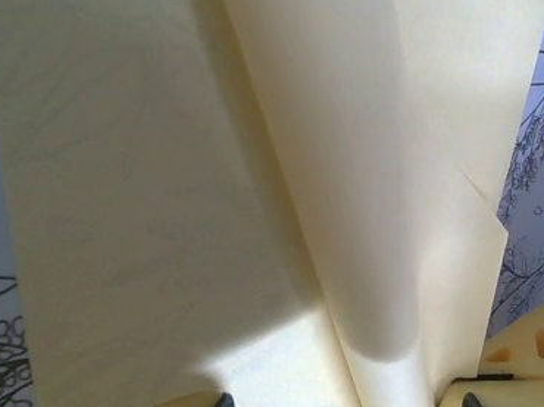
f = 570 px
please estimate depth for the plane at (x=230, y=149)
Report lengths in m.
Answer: 0.081 m.
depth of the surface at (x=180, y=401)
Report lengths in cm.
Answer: 8.7 cm.
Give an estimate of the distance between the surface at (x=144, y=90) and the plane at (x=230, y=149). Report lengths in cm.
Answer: 1.5 cm.
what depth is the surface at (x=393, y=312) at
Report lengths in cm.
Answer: 10.9 cm.
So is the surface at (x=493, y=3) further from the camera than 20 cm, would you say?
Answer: No.
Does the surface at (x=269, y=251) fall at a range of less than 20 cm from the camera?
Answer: Yes.
